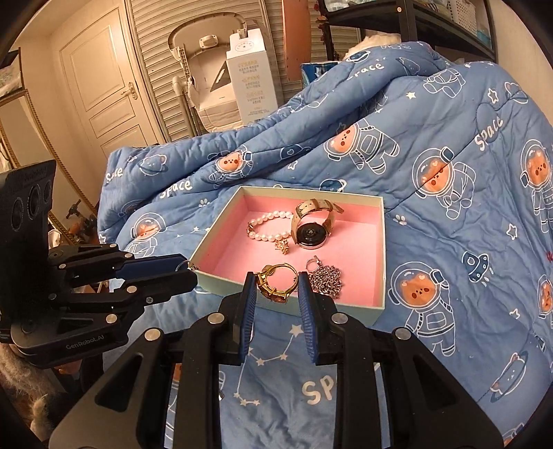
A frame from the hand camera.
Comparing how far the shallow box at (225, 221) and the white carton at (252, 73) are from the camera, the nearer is the shallow box.
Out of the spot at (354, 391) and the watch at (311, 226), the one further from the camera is the watch at (311, 226).
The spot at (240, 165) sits 357 millimetres from the camera.
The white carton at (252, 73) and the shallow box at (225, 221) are 454 millimetres apart.
